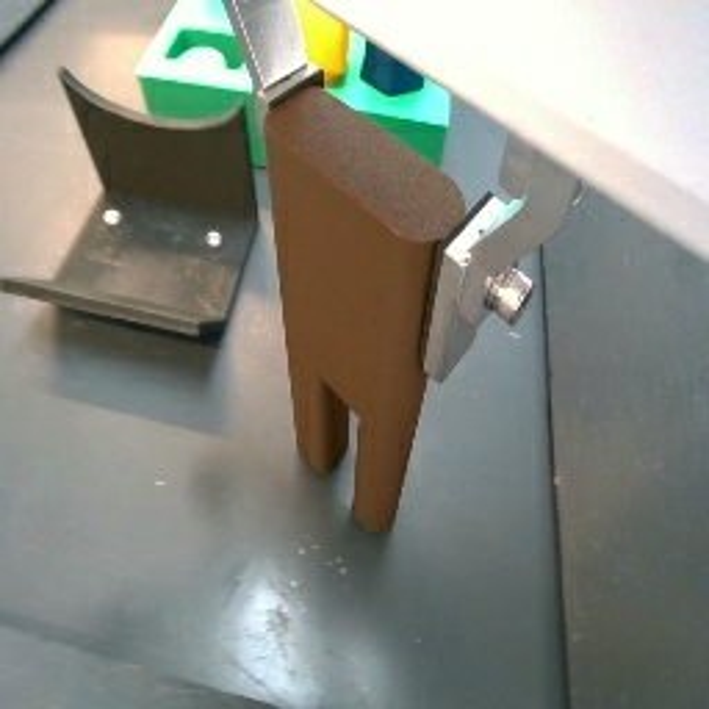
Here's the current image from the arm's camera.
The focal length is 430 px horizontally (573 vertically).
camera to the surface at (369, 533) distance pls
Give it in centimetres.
Approx. 22.9 centimeters.
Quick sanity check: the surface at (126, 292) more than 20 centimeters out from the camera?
Yes.
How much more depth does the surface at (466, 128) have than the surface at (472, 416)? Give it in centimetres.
Approx. 12.1 centimeters.
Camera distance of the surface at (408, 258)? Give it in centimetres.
Approx. 10.8 centimeters.
